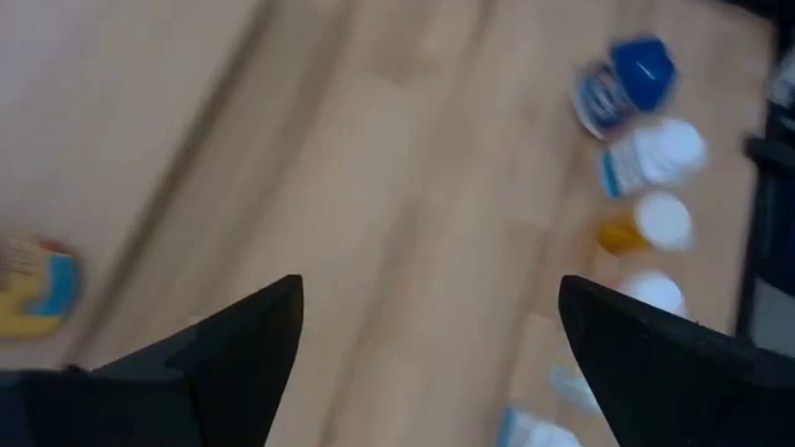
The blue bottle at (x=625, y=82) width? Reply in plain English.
0.057 meters

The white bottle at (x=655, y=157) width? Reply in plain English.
0.054 meters

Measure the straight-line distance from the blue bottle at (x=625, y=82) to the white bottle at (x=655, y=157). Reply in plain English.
About 0.070 meters, straight-line.

